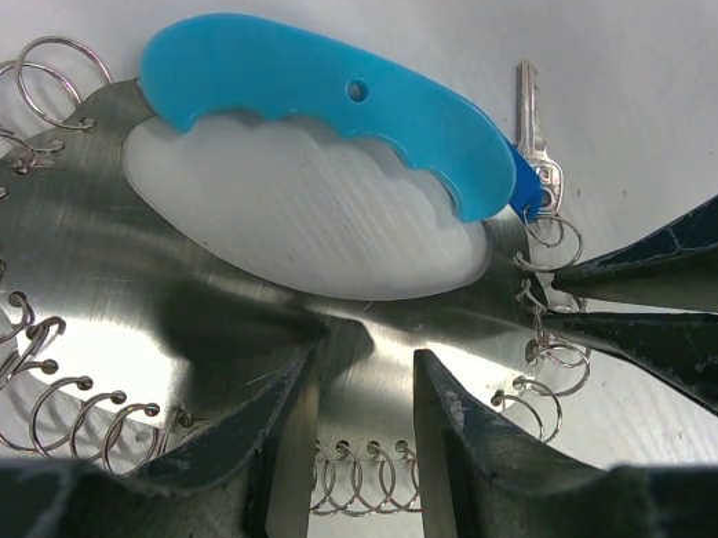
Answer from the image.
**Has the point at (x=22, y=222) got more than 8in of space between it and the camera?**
no

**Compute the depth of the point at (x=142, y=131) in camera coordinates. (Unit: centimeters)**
15.0cm

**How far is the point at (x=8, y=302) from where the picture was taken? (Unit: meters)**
0.141m

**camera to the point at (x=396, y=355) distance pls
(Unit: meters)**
0.171m

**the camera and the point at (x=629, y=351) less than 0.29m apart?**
yes

